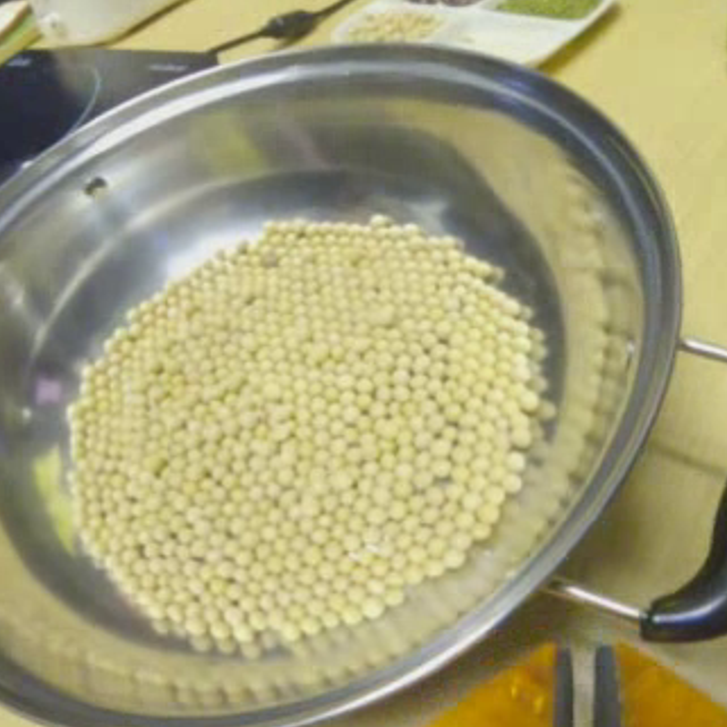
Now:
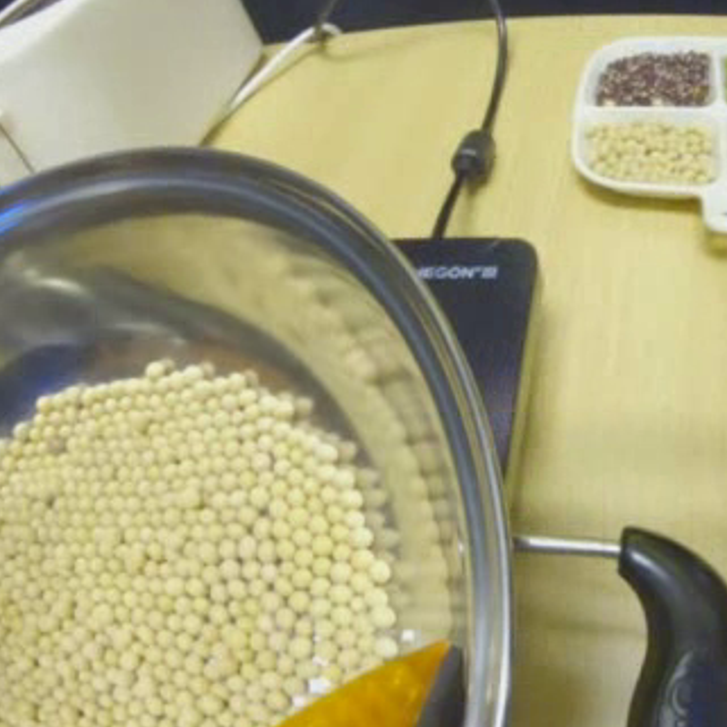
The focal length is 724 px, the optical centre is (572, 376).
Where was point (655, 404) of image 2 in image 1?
hidden
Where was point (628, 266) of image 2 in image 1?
hidden
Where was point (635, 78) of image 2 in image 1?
out of view
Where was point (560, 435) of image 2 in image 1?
hidden
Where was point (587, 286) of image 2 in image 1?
hidden
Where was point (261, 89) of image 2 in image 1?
out of view
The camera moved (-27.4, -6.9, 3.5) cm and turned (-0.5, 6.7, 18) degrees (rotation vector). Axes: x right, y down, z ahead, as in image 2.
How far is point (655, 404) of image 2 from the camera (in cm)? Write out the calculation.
In image 1: hidden, so can't triangulate
Depth ≈ 28.7 cm
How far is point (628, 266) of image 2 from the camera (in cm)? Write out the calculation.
In image 1: hidden, so can't triangulate
Depth ≈ 32.9 cm
